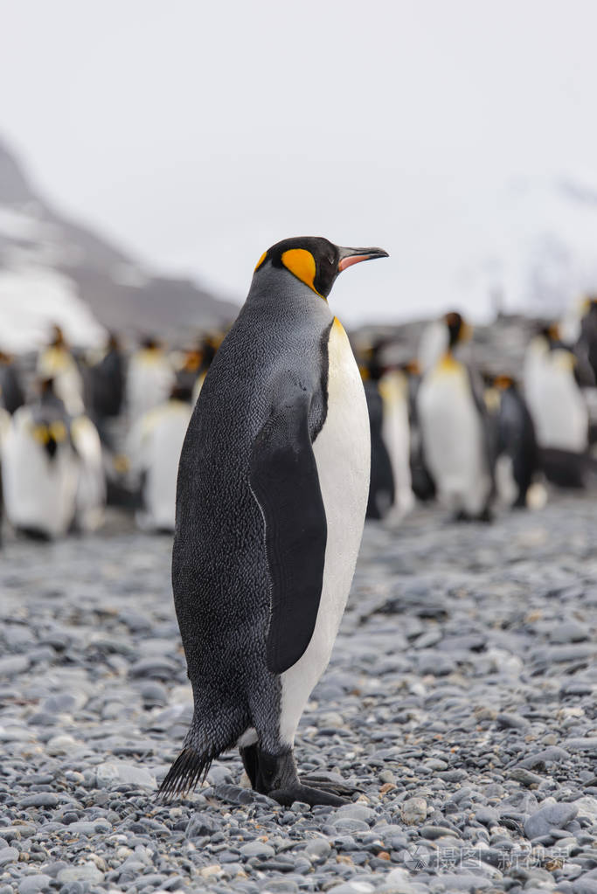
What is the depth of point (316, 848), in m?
4.46
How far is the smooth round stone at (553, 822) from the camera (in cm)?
461.7
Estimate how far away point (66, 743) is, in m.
6.64
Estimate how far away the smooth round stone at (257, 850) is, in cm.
448.8
